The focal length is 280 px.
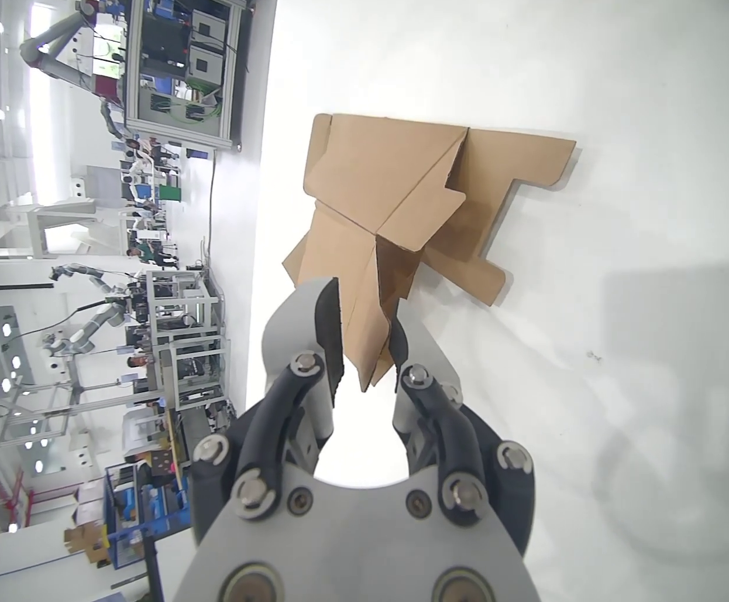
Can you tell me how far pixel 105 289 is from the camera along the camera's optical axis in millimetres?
3477

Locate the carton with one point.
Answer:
[403, 199]

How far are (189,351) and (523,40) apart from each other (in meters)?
4.532

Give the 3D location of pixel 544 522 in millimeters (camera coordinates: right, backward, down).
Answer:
(93, -135, 114)

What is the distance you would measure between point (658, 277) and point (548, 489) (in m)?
0.110

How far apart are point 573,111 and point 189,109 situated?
315.6cm

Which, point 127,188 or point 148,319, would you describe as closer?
point 148,319

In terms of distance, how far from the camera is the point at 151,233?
22.087ft

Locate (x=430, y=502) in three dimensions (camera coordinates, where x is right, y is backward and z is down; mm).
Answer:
(15, -60, 45)

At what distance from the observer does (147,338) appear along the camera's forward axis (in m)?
3.604

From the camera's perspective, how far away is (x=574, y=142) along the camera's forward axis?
117mm

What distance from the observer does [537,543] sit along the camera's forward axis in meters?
0.138

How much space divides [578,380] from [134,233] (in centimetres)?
843.4

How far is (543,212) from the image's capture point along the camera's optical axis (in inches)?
5.17

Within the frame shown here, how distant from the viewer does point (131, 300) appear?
3.264m

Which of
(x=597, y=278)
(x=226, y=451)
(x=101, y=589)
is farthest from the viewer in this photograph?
(x=101, y=589)

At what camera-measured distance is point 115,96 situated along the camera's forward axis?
7.150 ft

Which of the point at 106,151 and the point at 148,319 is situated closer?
the point at 148,319
